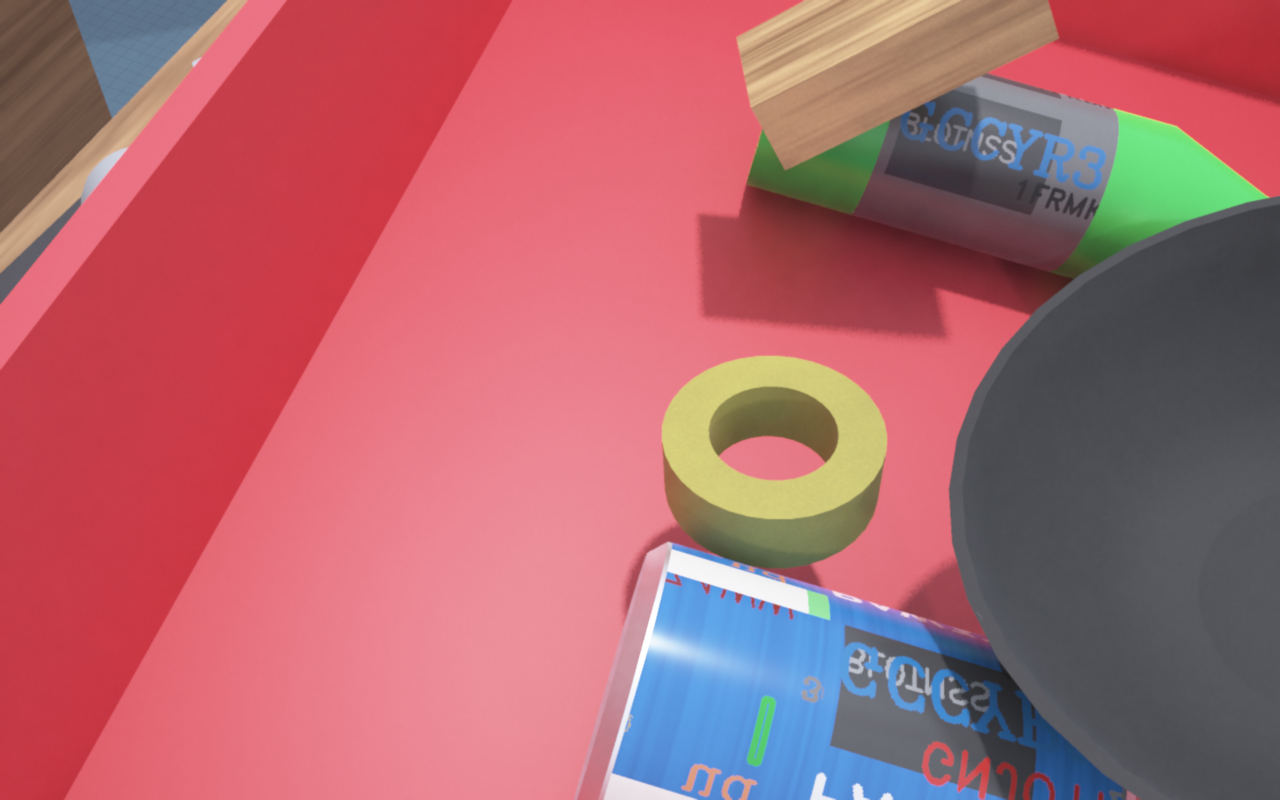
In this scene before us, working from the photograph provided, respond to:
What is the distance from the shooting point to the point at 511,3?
1.439ft

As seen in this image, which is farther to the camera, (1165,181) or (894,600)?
(1165,181)

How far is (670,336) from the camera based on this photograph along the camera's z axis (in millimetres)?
353

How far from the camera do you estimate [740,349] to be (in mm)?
354

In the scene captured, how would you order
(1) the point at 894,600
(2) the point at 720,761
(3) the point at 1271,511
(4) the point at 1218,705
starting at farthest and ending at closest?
(1) the point at 894,600 > (3) the point at 1271,511 > (4) the point at 1218,705 > (2) the point at 720,761

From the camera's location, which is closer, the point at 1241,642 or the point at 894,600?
the point at 1241,642

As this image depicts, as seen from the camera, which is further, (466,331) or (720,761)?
(466,331)

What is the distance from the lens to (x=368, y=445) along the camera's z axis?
0.314 m

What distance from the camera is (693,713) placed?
0.209m

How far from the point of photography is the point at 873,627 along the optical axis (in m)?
0.229

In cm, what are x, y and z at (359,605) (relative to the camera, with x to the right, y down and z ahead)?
(-7.7, 5.7, 28.7)

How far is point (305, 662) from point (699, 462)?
119mm

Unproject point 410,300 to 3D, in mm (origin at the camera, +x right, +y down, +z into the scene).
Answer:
(-76, -33, 346)

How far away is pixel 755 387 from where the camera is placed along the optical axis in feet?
0.883

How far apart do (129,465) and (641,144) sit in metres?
0.233

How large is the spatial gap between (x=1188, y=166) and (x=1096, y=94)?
126 millimetres

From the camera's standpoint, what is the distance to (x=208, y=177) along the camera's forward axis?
9.12 inches

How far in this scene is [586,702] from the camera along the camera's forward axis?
280 millimetres

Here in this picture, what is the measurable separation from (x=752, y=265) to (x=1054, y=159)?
0.106m

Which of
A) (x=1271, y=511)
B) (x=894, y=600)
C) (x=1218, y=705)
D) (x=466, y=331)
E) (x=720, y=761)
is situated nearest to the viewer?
(x=720, y=761)

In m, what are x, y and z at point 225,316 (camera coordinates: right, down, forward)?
(-0.104, -0.021, 0.260)

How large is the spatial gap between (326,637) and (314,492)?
0.147 feet

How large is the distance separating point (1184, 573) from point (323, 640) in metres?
0.220
